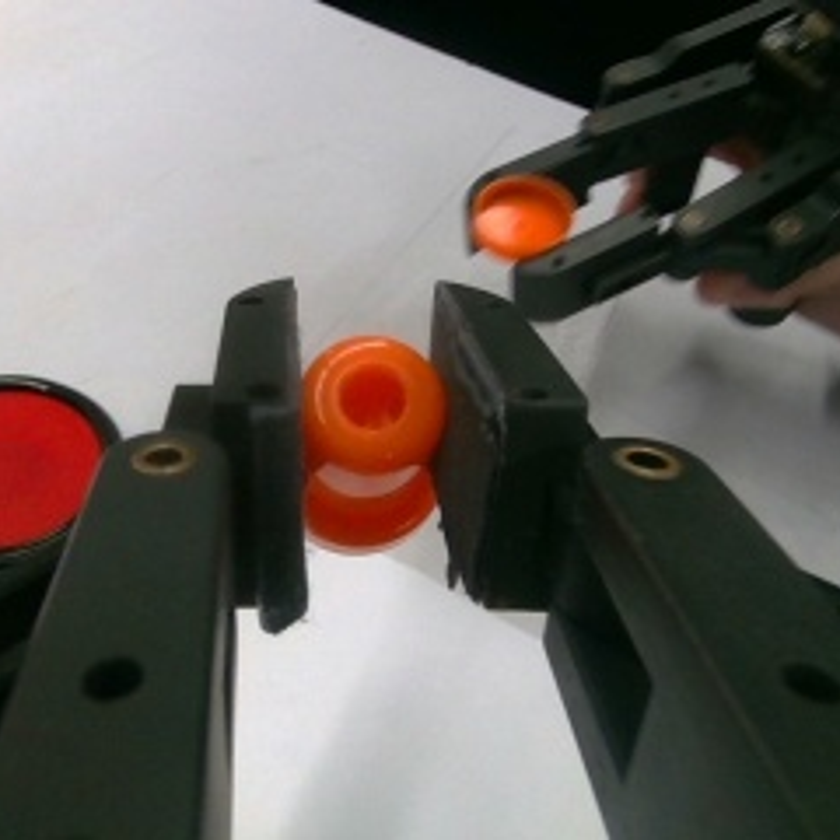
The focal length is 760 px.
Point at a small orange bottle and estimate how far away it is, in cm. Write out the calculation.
Location: (369, 386)
Edges: (374, 337), (374, 547)
Size in pixels = 547 − 337 = 210 px
True size ≈ 2.9 cm
Distance = focal length × true size ÷ size in pixels = 760 × 2.9 ÷ 210 = 10.5 cm
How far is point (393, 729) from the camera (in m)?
0.195
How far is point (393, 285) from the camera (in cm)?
31.8
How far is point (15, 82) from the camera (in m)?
0.371
